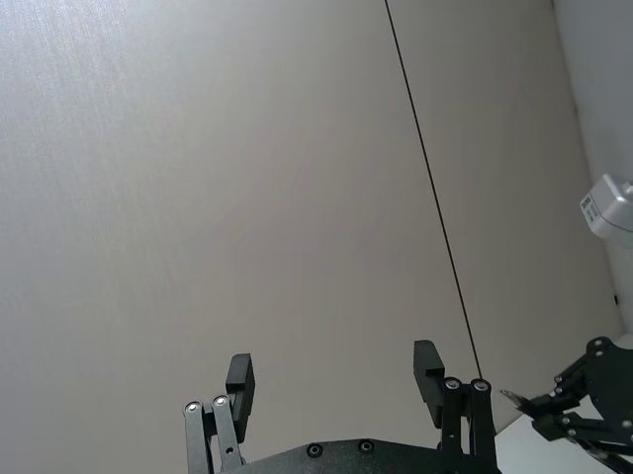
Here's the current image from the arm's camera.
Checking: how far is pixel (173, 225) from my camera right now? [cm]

39 cm

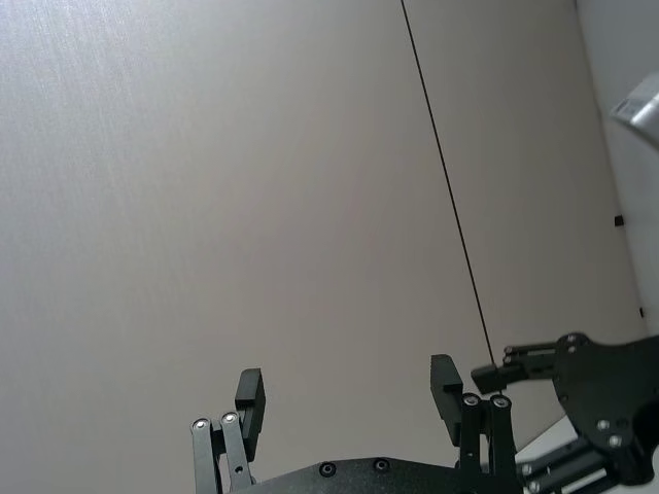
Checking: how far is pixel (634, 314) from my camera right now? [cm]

76 cm

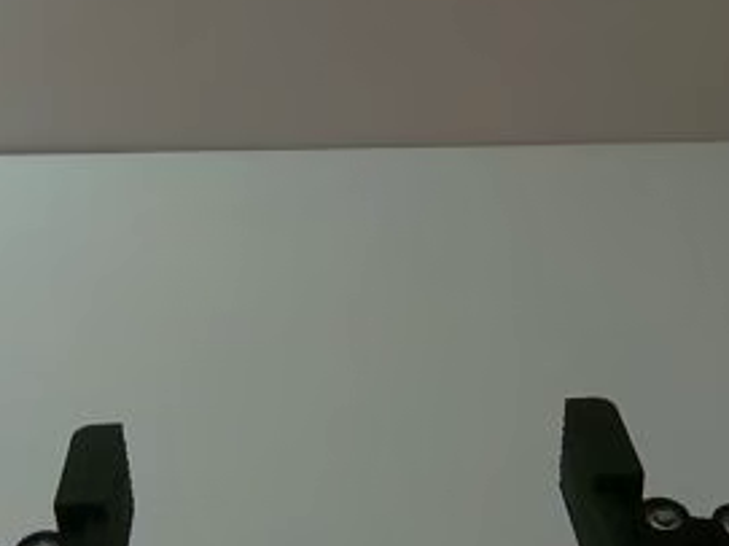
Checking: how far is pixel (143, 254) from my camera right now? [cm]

41 cm

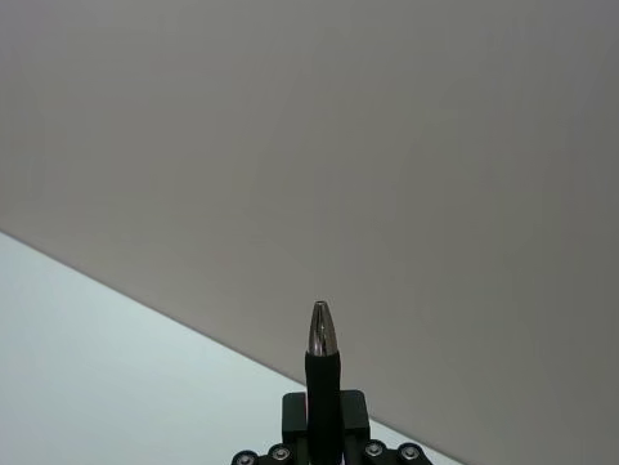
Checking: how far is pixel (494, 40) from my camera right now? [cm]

28 cm

